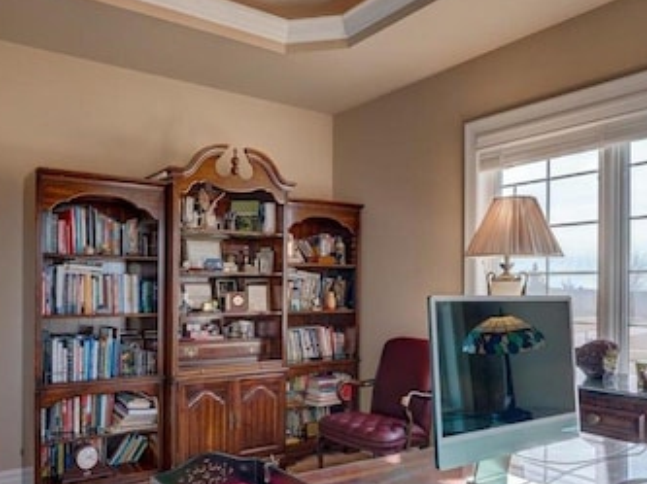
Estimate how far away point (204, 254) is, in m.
3.77
